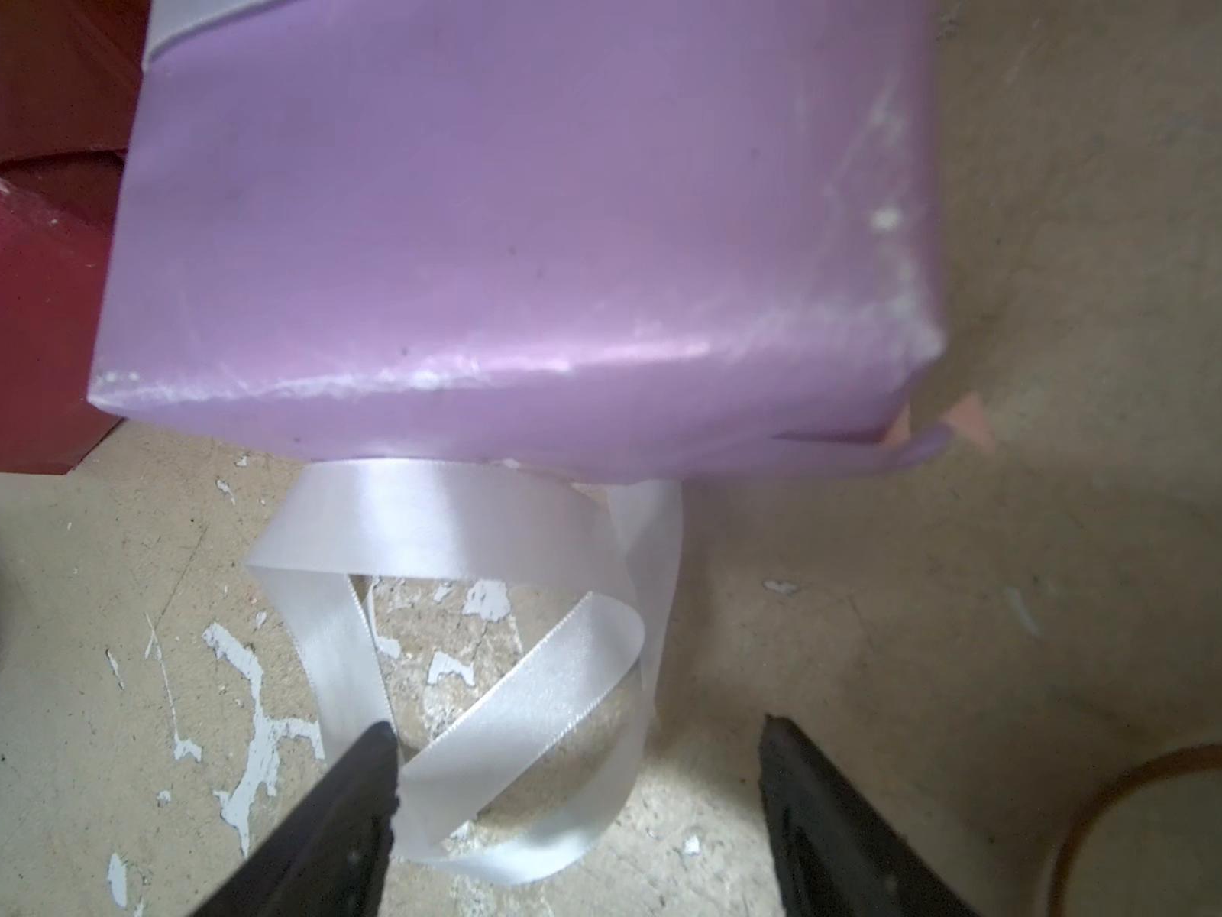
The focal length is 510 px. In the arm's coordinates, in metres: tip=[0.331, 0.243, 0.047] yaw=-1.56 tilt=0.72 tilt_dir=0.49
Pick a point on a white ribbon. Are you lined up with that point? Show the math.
White ribbon: at (521, 690)
Going straight down, the gripper lands at: (633, 699)
Gap right in the image: about -0.029 m
Gap up in the image: about -0.001 m
Image right, in the arm's axes = (cos(yaw), sin(yaw)) = (cos(-1.56), sin(-1.56)) = (0.011, -1.000)
Image up, in the arm's axes = (-sin(yaw), cos(yaw)) = (1.000, 0.011)
Move = gap right * image right + gap up * image up = -0.029 * (0.011, -1.000) + (-0.001) * (1.000, 0.011) = (-0.001, 0.029) m
New position = tip + move = (0.331, 0.243) + (-0.001, 0.029) = (0.330, 0.272) m
Length of the move = sqrt((-0.001)^2 + 0.029^2) = 0.029 m
Lined up (within 0.02 m)? 0.029 >= 0.02, so no
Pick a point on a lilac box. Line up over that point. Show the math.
Lilac box: at (521, 222)
Going straight down, the gripper lands at: (633, 699)
Gap right in the image: about 0.008 m (measured in the arm's xy plane; from this camera angle, the point appears left of the landing spot)
Gap up in the image: about 0.073 m
Image right, in the arm's axes = (cos(yaw), sin(yaw)) = (cos(-1.56), sin(-1.56)) = (0.011, -1.000)
Image up, in the arm's axes = (-sin(yaw), cos(yaw)) = (1.000, 0.011)
Move = gap right * image right + gap up * image up = 0.008 * (0.011, -1.000) + 0.073 * (1.000, 0.011) = (0.073, -0.007) m
New position = tip + move = (0.331, 0.243) + (0.073, -0.007) = (0.404, 0.236) m
Length of the move = sqrt(0.073^2 + (-0.007)^2) = 0.073 m
Lined up to begin with (within 0.02 m)? 0.073 >= 0.02, so no
